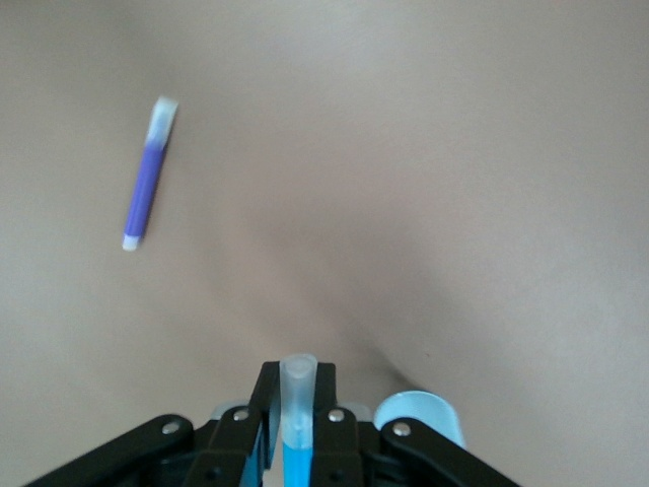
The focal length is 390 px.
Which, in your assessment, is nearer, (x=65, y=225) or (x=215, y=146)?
(x=215, y=146)

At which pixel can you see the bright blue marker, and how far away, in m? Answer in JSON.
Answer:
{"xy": [295, 446], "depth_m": 0.154}

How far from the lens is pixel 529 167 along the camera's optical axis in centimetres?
31.1

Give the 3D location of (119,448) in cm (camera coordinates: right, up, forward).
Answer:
(-5.4, -5.3, 10.2)

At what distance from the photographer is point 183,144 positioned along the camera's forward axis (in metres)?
0.336

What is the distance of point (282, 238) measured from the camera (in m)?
0.350

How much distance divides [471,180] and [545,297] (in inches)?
4.90

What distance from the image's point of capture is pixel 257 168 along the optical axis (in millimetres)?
335

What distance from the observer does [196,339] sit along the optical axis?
391 mm

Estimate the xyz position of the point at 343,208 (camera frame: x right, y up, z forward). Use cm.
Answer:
(1.4, 3.1, 33.7)

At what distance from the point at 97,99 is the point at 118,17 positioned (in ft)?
0.223

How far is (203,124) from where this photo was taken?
32.9 cm

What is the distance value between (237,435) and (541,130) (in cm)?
30.6

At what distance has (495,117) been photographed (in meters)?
0.303

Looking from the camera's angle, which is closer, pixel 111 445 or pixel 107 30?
pixel 111 445

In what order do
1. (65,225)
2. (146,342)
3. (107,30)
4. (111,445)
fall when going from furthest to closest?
(146,342) → (65,225) → (107,30) → (111,445)

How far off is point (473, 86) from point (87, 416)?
512 millimetres

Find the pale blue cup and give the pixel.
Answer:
[426, 418]

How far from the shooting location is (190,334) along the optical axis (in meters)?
0.390
